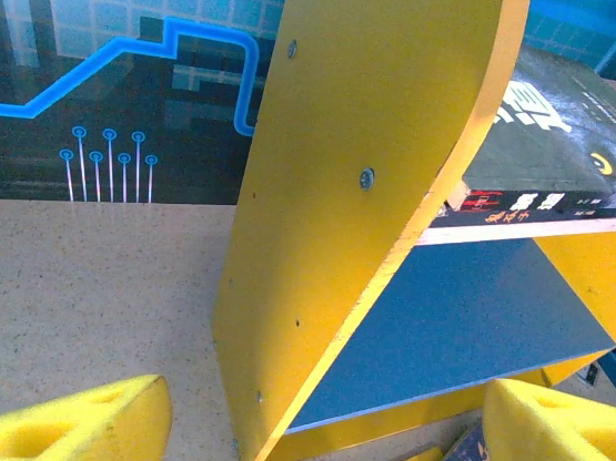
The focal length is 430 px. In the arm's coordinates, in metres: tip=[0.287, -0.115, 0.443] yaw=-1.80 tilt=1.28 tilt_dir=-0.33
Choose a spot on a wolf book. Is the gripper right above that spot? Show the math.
Wolf book: at (564, 143)
Going straight down, the gripper lands: below the picture
Error right in the picture ≈ 0.136 m
Error up in the picture ≈ 0.166 m
Picture right, in the arm's axes = (cos(yaw), sin(yaw)) = (cos(-1.80), sin(-1.80)) = (-0.227, -0.974)
Picture up, in the arm's axes = (-sin(yaw), cos(yaw)) = (0.974, -0.227)
Move = error right × picture right + error up × picture up = 0.136 × (-0.227, -0.974) + 0.166 × (0.974, -0.227) = (0.131, -0.170) m
Goal = tip + move = (0.287, -0.115) + (0.131, -0.170) = (0.418, -0.285) m
Length of the move = √(0.131² + (-0.170)²) = 0.215 m
Lined up (within 0.02 m)? 0.215 ≥ 0.02, so no
